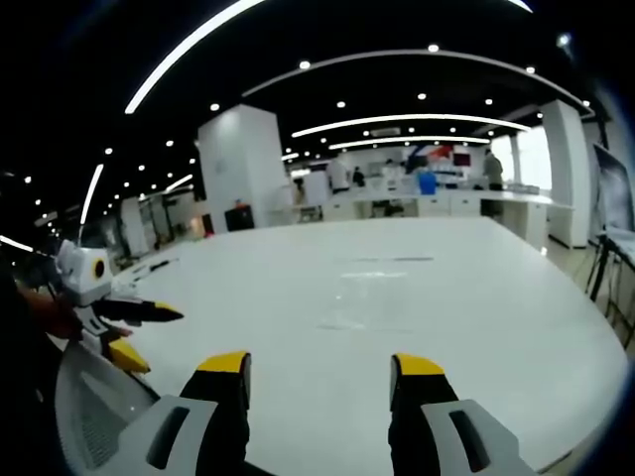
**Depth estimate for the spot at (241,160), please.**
About 7.4ft.

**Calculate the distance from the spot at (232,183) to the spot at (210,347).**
About 8.0ft.

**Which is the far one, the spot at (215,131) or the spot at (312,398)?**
The spot at (215,131).

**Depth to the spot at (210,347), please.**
About 1.1ft.

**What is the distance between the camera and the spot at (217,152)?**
About 7.4ft.

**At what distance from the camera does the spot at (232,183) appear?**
About 7.8ft.

